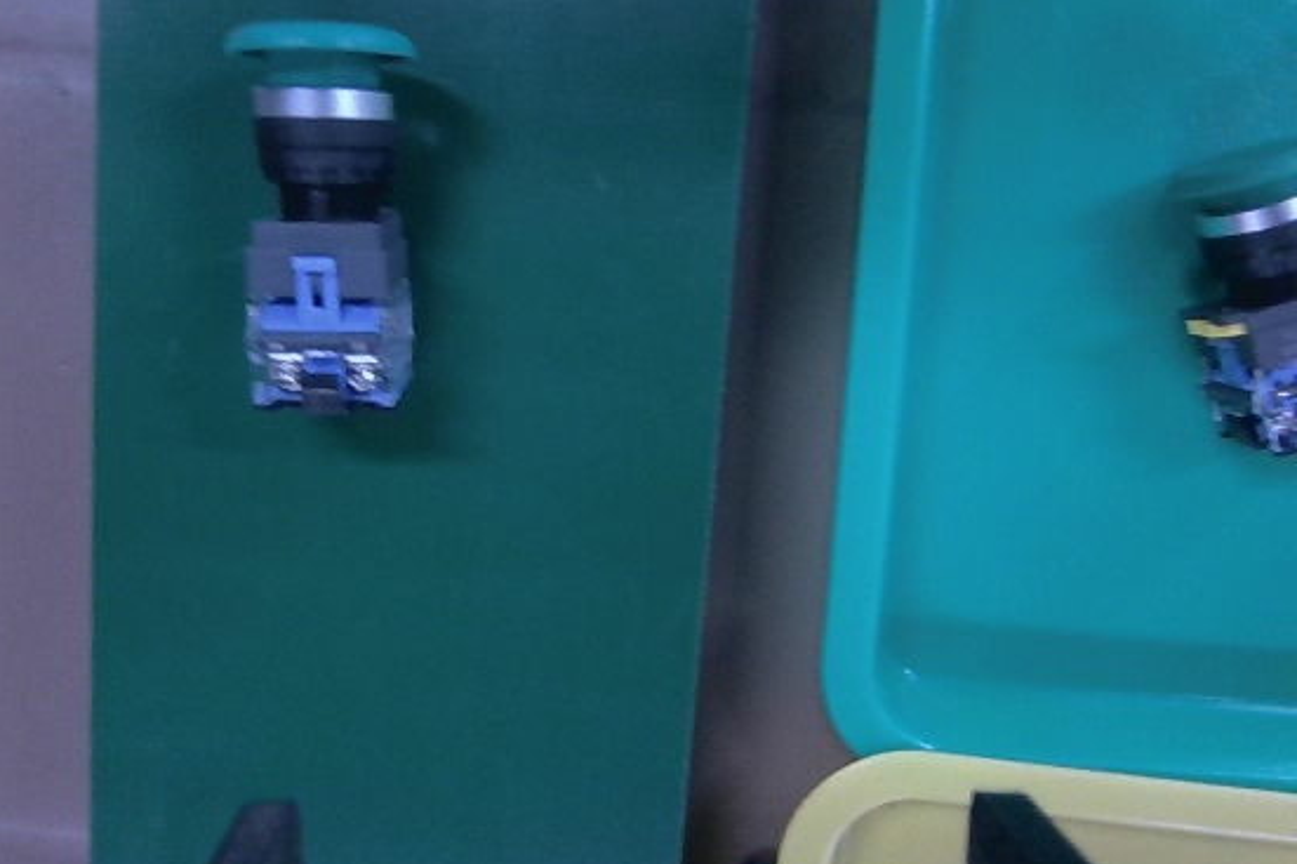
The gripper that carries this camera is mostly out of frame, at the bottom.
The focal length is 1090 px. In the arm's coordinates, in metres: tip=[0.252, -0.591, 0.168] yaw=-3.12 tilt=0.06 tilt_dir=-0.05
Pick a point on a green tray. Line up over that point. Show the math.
Green tray: at (1065, 563)
Going straight down, the gripper lands at: (625, 637)
Gap right in the image ≈ 0.130 m
Gap up in the image ≈ 0.003 m
Image right, in the arm's axes = (cos(yaw), sin(yaw)) = (cos(-3.12), sin(-3.12)) = (-1.000, -0.022)
Image up, in the arm's axes = (-sin(yaw), cos(yaw)) = (0.022, -1.000)
Move = gap right × image right + gap up × image up = 0.130 × (-1.000, -0.022) + 0.003 × (0.022, -1.000) = (-0.130, -0.006) m
Goal = tip + move = (0.252, -0.591) + (-0.130, -0.006) = (0.122, -0.597) m
Distance to move = √((-0.130)² + (-0.006)²) = 0.130 m
Lined up already (within 0.02 m)? 0.130 ≥ 0.02, so no
